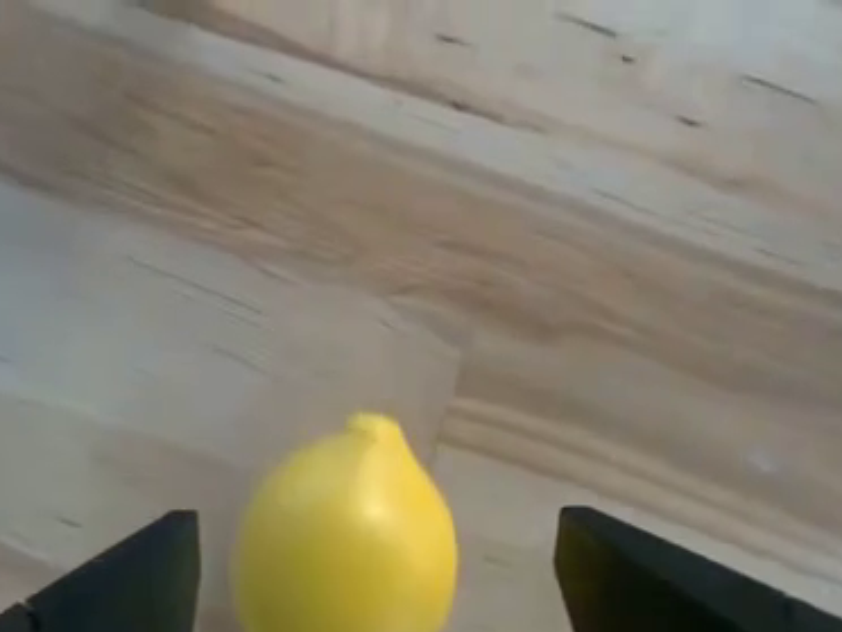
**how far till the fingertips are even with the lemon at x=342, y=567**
1.6 centimeters

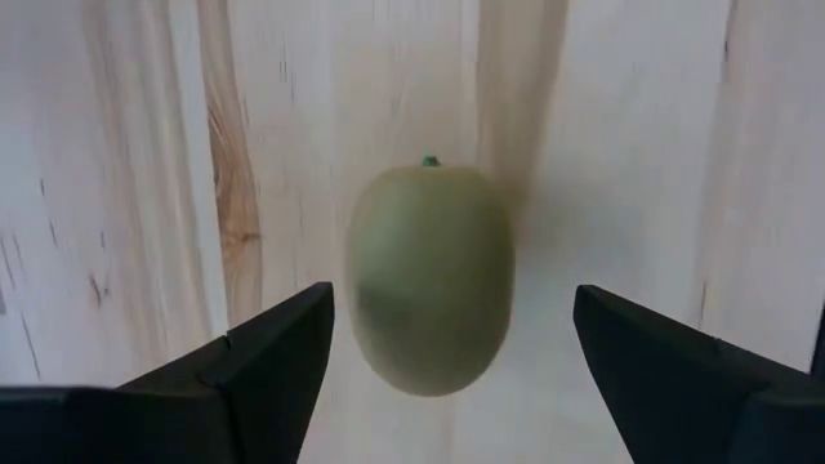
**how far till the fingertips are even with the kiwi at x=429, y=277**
0.9 centimeters

